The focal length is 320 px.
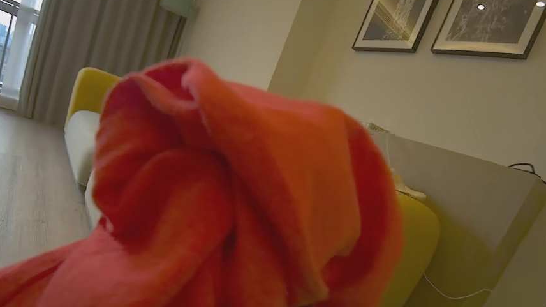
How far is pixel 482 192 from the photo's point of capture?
41.62 inches

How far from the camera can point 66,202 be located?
1452mm

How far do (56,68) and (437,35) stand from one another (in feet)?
10.194

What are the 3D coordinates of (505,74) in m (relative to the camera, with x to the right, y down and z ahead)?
(0.946, -0.317, 1.369)

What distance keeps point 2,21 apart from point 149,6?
4.295 ft

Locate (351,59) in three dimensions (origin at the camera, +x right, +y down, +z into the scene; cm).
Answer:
(47.2, -57.2, 202.6)

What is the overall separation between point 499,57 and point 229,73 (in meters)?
1.741

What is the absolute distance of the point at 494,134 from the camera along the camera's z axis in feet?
4.383

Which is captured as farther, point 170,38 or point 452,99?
point 170,38

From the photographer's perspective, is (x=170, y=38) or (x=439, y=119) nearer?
(x=439, y=119)

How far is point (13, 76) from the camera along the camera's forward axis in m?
2.782

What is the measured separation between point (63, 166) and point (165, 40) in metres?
2.028

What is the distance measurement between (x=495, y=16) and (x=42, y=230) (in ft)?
6.811

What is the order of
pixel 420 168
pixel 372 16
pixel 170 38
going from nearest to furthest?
pixel 420 168
pixel 372 16
pixel 170 38

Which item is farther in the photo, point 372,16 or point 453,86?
point 372,16

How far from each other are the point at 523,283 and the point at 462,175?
1.389 ft

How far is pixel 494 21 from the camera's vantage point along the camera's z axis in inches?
56.74

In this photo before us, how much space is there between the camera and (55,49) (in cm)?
284.7

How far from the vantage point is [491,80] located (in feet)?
4.616

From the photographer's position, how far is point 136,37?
325.5 cm

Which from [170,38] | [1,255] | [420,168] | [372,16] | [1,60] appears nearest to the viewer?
[1,255]

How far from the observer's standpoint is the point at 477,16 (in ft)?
4.921

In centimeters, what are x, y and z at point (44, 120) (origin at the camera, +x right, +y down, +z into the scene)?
(-216.7, -31.7, 286.0)
